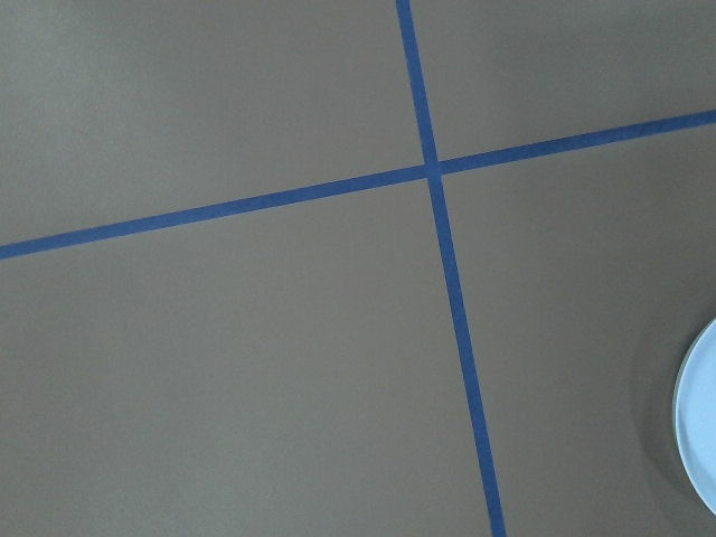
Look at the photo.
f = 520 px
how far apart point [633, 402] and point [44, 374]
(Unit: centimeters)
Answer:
43.1 centimeters
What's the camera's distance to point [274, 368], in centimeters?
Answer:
38.1 centimeters
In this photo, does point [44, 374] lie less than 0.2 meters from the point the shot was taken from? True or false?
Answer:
false
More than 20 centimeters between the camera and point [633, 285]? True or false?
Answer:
true
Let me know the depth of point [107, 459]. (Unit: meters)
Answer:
0.385 meters
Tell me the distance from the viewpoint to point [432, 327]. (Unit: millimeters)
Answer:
375 millimeters
